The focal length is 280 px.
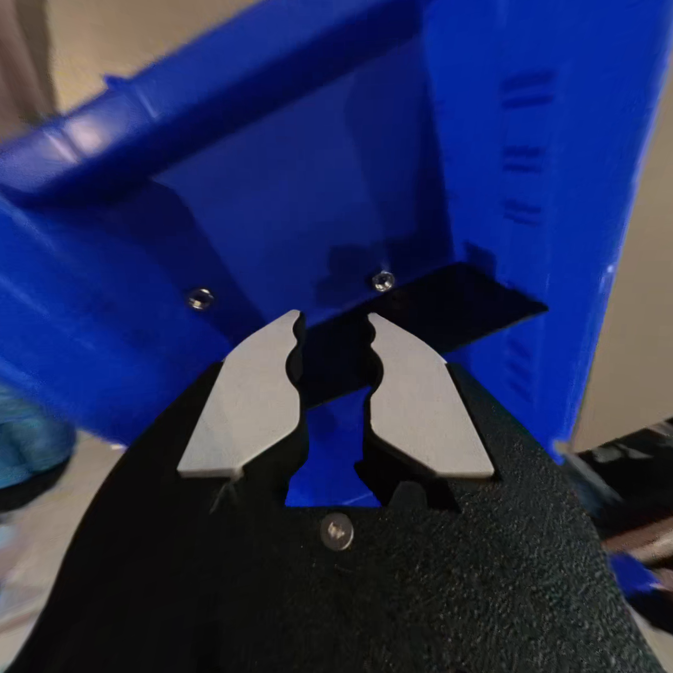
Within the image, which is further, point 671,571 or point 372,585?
point 671,571

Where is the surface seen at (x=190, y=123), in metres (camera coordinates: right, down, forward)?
(-0.060, -0.087, 0.115)

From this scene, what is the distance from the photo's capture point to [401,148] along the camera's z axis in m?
0.16

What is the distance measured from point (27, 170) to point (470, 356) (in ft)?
0.97

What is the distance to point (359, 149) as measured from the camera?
0.521 feet

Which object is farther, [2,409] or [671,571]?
[671,571]

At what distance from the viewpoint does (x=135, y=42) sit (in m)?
0.12

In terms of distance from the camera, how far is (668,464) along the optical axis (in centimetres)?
140.1

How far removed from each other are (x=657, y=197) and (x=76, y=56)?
14.28 inches

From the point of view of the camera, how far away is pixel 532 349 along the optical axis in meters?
0.17

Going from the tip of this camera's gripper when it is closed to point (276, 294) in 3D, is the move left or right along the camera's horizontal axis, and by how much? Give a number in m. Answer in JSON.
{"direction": "left", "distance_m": 0.042}

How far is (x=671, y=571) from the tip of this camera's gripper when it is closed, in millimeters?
2159

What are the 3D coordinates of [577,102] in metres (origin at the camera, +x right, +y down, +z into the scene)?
(0.079, -0.077, 0.093)

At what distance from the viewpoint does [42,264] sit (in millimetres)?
112

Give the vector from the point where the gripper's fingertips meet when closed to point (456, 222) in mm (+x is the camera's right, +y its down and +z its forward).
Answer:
(81, -66, 45)

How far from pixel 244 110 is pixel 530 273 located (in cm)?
16.3

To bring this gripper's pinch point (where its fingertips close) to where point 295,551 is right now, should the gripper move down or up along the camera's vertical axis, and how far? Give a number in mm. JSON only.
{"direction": "down", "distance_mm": 45}

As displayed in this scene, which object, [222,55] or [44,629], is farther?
[222,55]

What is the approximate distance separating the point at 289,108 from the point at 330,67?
26mm

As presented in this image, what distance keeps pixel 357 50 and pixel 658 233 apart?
0.28 meters

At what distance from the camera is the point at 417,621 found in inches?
1.54

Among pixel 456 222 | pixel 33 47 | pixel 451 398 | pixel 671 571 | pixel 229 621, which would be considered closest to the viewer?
pixel 229 621

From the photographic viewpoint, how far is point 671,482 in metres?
1.34

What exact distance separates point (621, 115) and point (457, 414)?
10.3cm

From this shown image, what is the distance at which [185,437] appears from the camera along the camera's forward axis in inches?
2.70

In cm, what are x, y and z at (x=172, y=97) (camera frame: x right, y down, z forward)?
(-5.7, -8.3, 9.8)

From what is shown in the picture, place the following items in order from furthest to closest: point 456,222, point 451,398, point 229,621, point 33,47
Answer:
point 456,222
point 33,47
point 451,398
point 229,621
